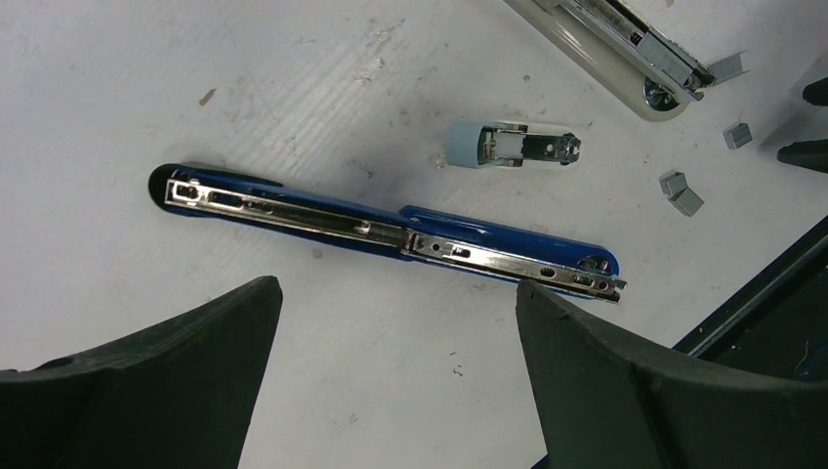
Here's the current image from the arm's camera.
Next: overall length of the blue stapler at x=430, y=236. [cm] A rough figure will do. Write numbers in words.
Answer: Twenty-seven centimetres.
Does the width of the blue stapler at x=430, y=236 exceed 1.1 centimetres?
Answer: Yes.
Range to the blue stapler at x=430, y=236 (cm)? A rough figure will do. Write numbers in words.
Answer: Twenty-five centimetres.
